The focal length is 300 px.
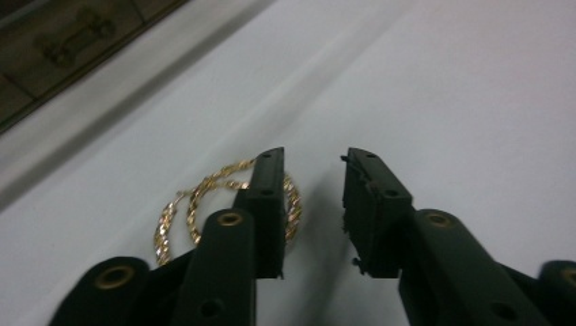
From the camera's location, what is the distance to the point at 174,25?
17.9 cm

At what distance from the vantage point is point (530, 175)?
0.376 ft

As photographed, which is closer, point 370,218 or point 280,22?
point 370,218

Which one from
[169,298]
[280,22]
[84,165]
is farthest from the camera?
[280,22]

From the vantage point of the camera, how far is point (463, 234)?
2.55 inches

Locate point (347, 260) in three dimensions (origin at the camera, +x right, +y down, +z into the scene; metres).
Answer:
(0.021, 0.035, 0.107)

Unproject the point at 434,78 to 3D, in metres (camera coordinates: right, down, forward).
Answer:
(0.070, -0.041, 0.141)

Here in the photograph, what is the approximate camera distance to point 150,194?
12.7 centimetres

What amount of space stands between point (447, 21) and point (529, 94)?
58mm

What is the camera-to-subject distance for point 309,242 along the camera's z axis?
0.364 feet

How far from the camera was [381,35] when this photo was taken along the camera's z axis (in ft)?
0.518

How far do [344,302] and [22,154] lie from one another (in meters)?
0.165

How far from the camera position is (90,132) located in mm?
147

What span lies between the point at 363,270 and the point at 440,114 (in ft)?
0.285

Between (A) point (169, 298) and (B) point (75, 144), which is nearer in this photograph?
(A) point (169, 298)

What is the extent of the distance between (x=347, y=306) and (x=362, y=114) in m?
0.081

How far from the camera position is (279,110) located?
14.1cm
